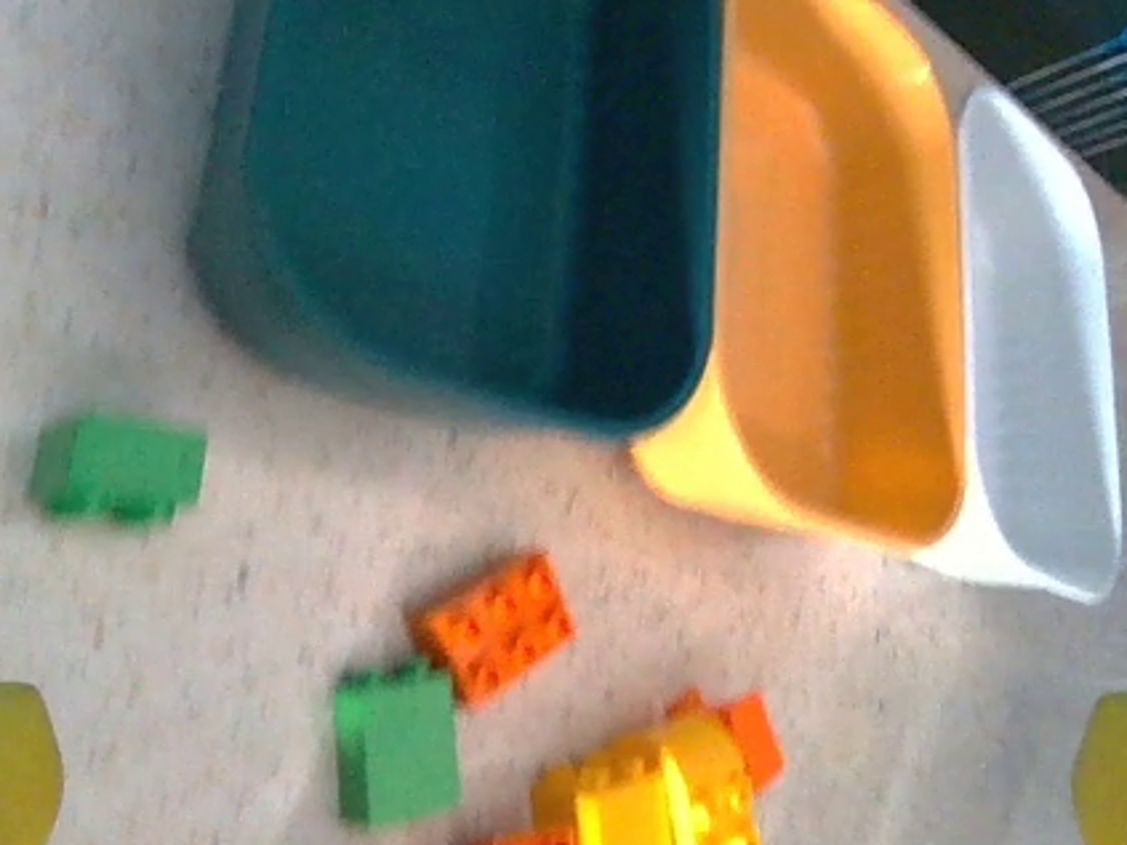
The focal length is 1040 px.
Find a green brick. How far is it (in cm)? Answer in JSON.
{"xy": [398, 761], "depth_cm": 29.3}
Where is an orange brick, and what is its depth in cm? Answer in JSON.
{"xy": [486, 635], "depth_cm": 31.5}
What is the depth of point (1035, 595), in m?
0.59
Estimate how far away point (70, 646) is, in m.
0.26
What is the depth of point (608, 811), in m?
0.32
